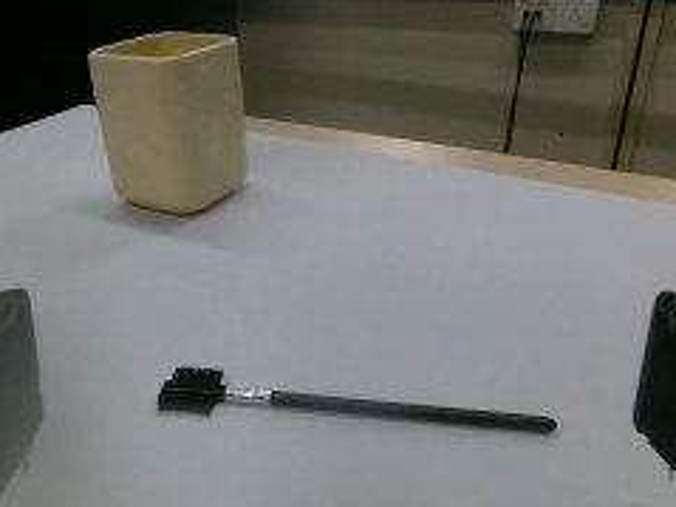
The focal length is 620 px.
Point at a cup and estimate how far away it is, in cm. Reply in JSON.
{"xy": [165, 75], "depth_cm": 38.0}
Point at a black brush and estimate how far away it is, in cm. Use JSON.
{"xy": [193, 389], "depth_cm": 27.0}
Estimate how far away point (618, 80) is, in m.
1.335
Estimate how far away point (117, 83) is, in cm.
39.9
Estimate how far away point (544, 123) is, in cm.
145.0
